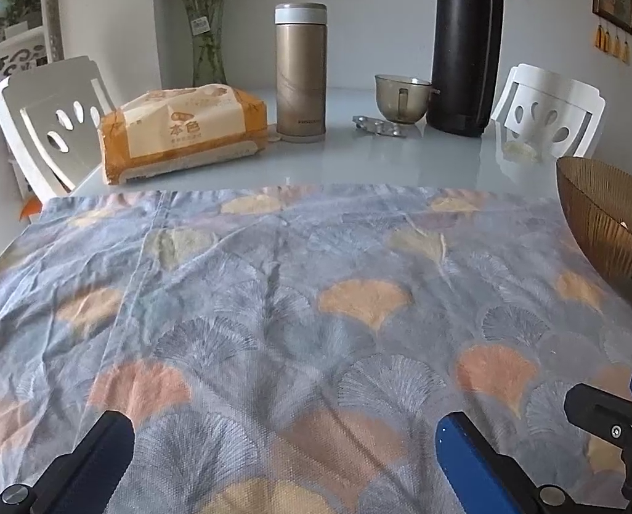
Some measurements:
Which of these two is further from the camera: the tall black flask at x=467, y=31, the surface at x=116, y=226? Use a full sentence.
Of the tall black flask at x=467, y=31 and the surface at x=116, y=226, the more distant from the viewpoint is the tall black flask at x=467, y=31.

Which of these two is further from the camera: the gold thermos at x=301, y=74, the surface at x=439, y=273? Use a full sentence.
Of the gold thermos at x=301, y=74 and the surface at x=439, y=273, the more distant from the viewpoint is the gold thermos at x=301, y=74.

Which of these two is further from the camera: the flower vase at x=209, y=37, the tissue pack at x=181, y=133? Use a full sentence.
Of the flower vase at x=209, y=37 and the tissue pack at x=181, y=133, the more distant from the viewpoint is the flower vase.

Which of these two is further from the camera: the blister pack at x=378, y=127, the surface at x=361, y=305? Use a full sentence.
Of the blister pack at x=378, y=127 and the surface at x=361, y=305, the more distant from the viewpoint is the blister pack at x=378, y=127.

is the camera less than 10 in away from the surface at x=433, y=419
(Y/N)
Y

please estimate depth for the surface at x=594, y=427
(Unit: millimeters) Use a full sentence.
The distance from the camera to the surface at x=594, y=427 is 117 mm.

